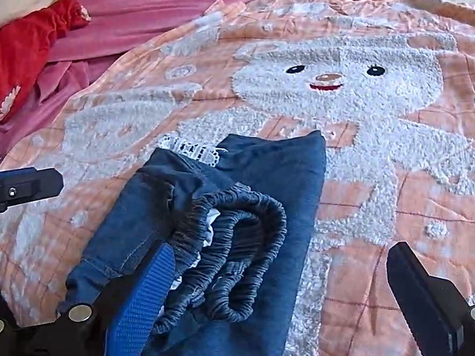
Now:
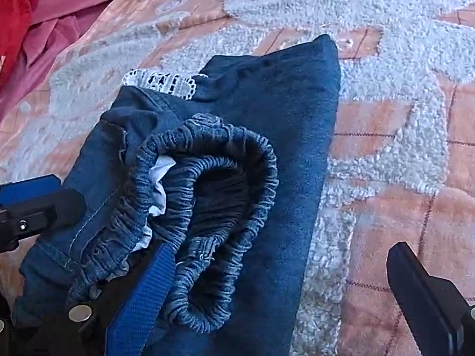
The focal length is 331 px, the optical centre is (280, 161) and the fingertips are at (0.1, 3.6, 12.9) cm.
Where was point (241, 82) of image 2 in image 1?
[254, 159]
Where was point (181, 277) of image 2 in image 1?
[224, 284]
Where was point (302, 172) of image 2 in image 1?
[298, 226]
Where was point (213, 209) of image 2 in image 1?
[237, 246]
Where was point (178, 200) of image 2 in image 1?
[222, 237]
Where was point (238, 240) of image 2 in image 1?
[260, 264]
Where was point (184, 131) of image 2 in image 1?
[231, 194]
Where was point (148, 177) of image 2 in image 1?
[206, 220]
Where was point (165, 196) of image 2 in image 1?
[213, 233]
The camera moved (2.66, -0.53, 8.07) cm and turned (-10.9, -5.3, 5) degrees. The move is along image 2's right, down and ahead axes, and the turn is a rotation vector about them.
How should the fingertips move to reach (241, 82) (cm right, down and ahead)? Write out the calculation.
Same point in image 1: (254, 159)
Lens distortion: small
With the camera's turn undone = (254, 159) rotated by (10.9, 5.3, -5) degrees = (282, 96)
Shift in x = 282 - 241 = 41 px
Pixels from centre = 282 - 280 = 2 px
Depth = (focal length * move right - pixels from centre * move ahead) / shift = (331 * 2.66 - 2 * 8.07) / 41 = (880.46 - 16.14) / 41 = 864.32 / 41 = 21.1 cm
Right of the camera ≈ -2.5 cm
Down from the camera ≈ -5.2 cm
From the fingertips = (right, down, depth) - fingertips = (-2.5, -5.2, 21.1) - (0.1, 3.6, 12.9) = (-2.6, -8.8, 8.2) cm
Is that point where the fingertips would close? no
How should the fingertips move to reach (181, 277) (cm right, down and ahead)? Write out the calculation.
Same point in image 1: (224, 284)
Lens distortion: noticeable, but triangulation still works here
With the camera's turn undone = (224, 284) rotated by (10.9, 5.3, -5) degrees = (265, 218)
Shift in x = 265 - 181 = 84 px
Pixels from centre = 265 - 280 = -15 px
Depth = (focal length * move right - pixels from centre * move ahead) / shift = (331 * 2.66 - (-15) * 8.07) / 84 = (880.46 - (-121.05)) / 84 = 1001.51 / 84 = 11.9 cm
Right of the camera ≈ -3.9 cm
Down from the camera ≈ 4.5 cm
From the fingertips = (right, down, depth) - fingertips = (-3.9, 4.5, 11.9) - (0.1, 3.6, 12.9) = (-4.0, 0.9, -1.0) cm
Is that point where the fingertips would close? maybe
